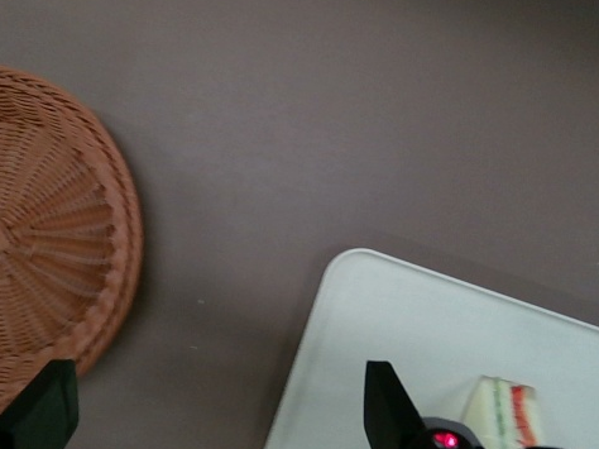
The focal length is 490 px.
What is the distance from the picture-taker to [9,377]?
405 mm

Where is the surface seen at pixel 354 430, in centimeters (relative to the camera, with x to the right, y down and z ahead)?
(4.9, 18.8, 45.7)

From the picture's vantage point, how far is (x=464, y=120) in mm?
462

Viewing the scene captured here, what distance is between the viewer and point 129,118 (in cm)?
44.2

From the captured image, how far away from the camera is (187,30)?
446 mm

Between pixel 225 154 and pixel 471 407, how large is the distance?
322mm

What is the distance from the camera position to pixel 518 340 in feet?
1.523

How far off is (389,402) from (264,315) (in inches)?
13.21

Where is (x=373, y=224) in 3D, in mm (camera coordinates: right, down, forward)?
(67, 0, 457)

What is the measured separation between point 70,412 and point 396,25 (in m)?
0.427

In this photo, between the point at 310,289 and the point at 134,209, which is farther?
the point at 310,289

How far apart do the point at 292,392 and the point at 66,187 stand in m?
0.277

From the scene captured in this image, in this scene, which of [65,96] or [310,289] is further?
[310,289]

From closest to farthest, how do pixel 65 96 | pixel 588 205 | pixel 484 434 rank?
pixel 65 96
pixel 484 434
pixel 588 205

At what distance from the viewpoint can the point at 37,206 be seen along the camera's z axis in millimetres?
427

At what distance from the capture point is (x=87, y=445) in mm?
443

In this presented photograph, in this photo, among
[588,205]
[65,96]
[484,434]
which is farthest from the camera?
[588,205]

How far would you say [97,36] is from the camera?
0.441 m

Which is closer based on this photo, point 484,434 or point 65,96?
point 65,96

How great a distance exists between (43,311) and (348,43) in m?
0.371

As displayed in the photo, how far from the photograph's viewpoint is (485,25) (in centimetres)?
46.2

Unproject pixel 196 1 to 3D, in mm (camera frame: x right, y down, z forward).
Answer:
(-97, -209, 446)

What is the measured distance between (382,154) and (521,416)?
25.9 centimetres
